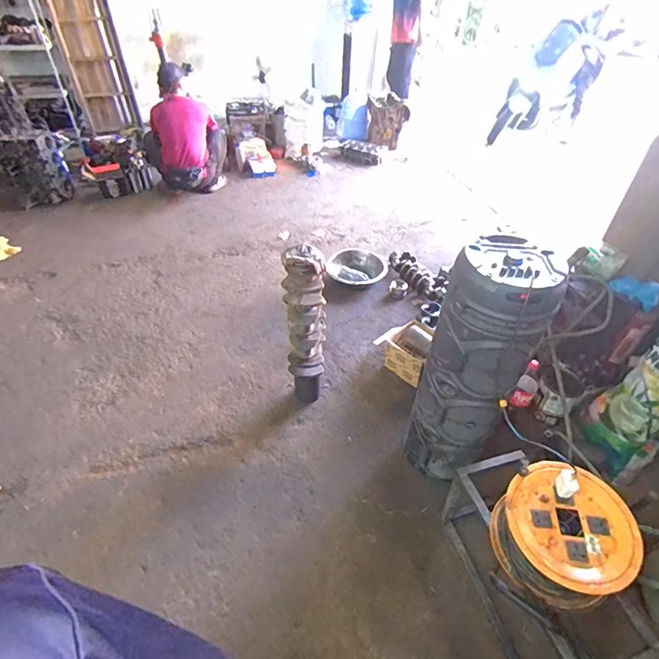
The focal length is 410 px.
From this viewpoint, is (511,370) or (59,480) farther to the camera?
(59,480)

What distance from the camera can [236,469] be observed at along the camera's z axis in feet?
5.098

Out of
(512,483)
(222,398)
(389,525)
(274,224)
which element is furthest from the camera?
(274,224)

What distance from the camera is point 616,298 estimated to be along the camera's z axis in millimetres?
1577

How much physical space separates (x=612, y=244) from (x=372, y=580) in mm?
1589

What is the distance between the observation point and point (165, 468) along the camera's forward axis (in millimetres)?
1565

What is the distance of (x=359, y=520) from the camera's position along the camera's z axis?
1444mm

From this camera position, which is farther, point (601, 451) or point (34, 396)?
point (34, 396)

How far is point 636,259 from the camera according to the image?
5.382 ft

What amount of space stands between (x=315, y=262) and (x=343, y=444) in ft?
2.460

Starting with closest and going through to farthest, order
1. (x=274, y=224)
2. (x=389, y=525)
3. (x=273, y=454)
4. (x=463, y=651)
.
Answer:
(x=463, y=651) < (x=389, y=525) < (x=273, y=454) < (x=274, y=224)

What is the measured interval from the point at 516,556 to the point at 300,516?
71.4 cm

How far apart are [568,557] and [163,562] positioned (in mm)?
1155

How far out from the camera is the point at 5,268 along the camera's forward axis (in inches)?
88.62

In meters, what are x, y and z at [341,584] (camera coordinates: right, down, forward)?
(0.039, 0.810, 1.308)

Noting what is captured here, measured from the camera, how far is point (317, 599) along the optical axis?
1.280 metres

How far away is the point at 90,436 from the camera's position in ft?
5.225

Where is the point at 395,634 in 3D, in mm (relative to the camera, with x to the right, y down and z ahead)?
(193, 891, 1205)

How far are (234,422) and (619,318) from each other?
1.581 meters

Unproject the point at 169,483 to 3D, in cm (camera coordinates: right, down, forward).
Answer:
(-59.0, 56.8, 152.5)

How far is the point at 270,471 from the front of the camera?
1.558 meters

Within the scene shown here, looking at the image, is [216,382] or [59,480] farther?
[216,382]

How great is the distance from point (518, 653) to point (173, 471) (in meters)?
1.237
